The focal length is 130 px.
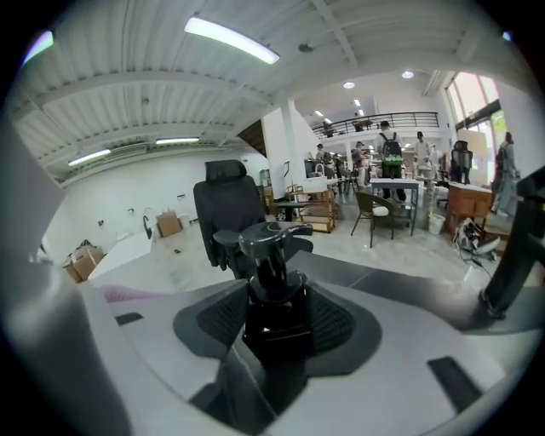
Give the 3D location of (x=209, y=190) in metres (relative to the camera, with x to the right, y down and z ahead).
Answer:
(-0.459, -0.200, 0.820)

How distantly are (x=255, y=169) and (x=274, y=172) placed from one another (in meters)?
3.013

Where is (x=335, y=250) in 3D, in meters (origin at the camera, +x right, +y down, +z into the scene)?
(0.753, 0.400, 1.517)

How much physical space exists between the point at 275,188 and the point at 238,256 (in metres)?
2.739

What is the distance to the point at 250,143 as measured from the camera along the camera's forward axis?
427.1 cm

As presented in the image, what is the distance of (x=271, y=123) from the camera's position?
305.3 cm

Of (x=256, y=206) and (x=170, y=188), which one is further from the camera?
(x=170, y=188)

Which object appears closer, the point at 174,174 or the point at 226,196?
the point at 226,196

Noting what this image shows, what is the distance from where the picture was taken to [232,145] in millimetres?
4646

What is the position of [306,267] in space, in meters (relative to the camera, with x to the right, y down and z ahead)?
(0.061, 0.097, 0.243)

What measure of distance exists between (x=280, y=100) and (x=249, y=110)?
3.206ft

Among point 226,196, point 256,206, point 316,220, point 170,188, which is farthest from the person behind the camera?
point 170,188

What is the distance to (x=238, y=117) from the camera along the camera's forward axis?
3.051 meters

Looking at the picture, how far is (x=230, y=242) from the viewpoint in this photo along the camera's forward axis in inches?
19.59

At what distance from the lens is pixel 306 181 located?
192.7 cm

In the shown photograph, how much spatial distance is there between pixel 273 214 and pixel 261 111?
270.2 centimetres

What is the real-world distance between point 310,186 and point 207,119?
11.037ft

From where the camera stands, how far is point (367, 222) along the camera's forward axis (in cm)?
200.2

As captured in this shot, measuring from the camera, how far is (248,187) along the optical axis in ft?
3.468

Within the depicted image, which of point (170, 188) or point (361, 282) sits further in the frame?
point (170, 188)

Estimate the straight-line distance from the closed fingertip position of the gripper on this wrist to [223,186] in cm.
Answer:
93.1

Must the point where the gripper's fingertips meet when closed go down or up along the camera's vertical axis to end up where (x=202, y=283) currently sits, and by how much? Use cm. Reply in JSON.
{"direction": "down", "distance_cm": 69.2}

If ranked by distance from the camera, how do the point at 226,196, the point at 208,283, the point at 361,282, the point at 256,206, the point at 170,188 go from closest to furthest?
the point at 361,282
the point at 226,196
the point at 256,206
the point at 208,283
the point at 170,188

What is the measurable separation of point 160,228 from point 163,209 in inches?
31.59

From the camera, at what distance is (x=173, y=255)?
2068 millimetres

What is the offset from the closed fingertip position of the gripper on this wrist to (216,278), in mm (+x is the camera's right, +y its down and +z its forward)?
(-676, 643, 1237)

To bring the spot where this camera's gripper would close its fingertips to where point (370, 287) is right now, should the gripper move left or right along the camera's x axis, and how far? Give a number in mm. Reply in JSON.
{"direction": "right", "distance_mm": 157}
